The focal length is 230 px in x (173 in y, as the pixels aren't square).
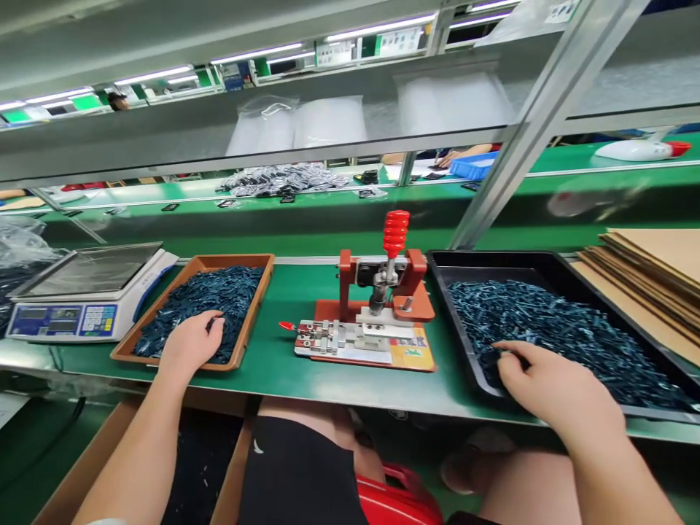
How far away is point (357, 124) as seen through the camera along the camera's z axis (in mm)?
442

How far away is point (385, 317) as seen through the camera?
1.236ft

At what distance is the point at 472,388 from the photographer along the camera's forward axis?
0.402 meters

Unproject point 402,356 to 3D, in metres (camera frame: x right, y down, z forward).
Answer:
(0.085, 0.217, 0.433)

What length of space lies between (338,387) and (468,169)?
1206mm

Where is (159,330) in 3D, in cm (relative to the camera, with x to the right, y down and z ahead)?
(-39.5, 19.2, 39.5)

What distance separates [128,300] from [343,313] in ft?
1.634

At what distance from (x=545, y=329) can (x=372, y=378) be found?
306mm

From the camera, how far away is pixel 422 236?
182.8 cm

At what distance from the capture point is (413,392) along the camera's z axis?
40.1 centimetres

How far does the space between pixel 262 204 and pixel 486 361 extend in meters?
1.103

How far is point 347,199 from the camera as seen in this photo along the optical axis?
3.451 ft

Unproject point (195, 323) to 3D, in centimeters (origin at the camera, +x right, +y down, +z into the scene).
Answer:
(-25.6, 13.7, 33.1)

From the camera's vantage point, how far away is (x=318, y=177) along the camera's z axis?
1.165 metres

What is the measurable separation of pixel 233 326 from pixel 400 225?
1.326 feet

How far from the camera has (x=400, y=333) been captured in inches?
14.80

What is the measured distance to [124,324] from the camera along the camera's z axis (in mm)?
406
